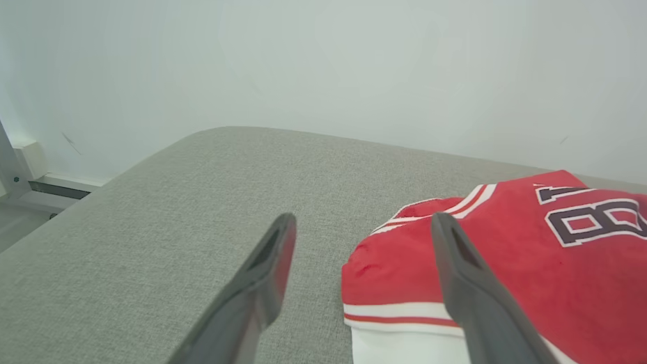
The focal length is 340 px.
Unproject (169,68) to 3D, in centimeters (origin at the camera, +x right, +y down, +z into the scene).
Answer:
(-29.3, -21.7, 70.2)

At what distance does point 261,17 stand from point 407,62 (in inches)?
10.45

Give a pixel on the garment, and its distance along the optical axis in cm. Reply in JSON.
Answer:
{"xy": [610, 275], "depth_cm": 16.7}

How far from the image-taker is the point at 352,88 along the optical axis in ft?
2.075

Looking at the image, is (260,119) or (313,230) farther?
(260,119)

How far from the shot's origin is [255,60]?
65.5 centimetres

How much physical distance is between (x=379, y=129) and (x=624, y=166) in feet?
1.508

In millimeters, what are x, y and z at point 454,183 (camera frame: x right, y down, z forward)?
(146, 1, 363)

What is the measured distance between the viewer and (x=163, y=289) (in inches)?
9.22

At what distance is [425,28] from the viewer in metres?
0.567

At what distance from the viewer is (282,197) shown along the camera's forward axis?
330 millimetres

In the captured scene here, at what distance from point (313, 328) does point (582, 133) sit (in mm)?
617

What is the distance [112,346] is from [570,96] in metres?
0.695

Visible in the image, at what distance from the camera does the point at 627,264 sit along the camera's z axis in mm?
165

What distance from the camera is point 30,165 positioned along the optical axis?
0.833m

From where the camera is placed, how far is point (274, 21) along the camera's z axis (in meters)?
0.623

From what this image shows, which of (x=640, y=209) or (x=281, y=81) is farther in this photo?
(x=281, y=81)
